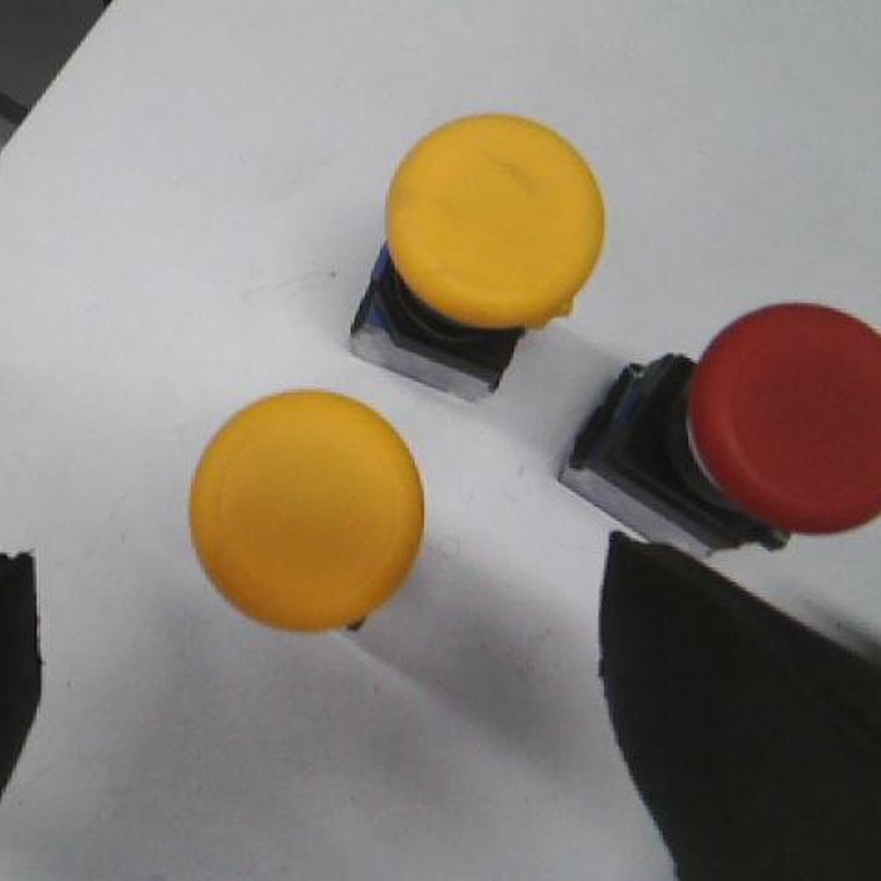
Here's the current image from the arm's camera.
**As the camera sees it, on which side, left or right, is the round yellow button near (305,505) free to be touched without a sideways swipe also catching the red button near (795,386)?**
Left

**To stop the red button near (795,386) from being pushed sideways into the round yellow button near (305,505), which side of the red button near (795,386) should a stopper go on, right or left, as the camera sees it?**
Left

